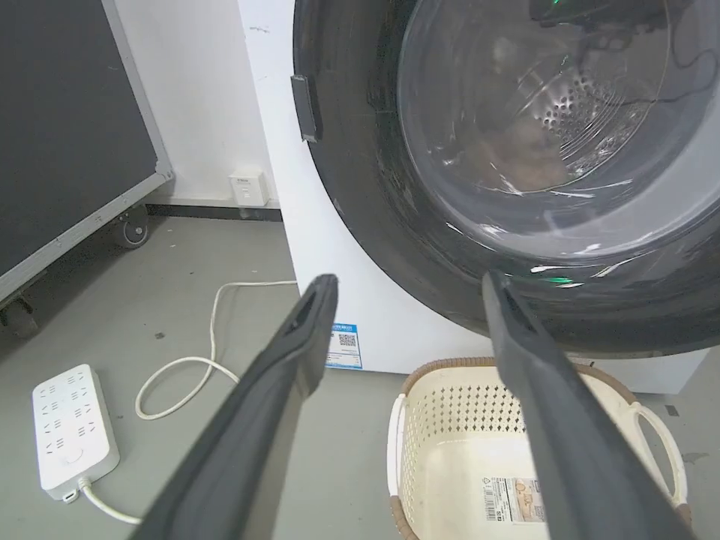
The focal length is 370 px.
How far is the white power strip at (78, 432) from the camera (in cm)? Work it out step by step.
Real size ≈ 11.0 cm
Endpoints: (36, 443), (110, 424)
Apparent size = √((110 − 36)² + (443 − 424)²) = 76 px
Depth = focal length × real size / apparent size = 370 × 11.0 / 76 = 53.6 cm
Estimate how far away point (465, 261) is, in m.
0.433
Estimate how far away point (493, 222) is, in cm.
44.7
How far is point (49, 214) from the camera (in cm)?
73.1
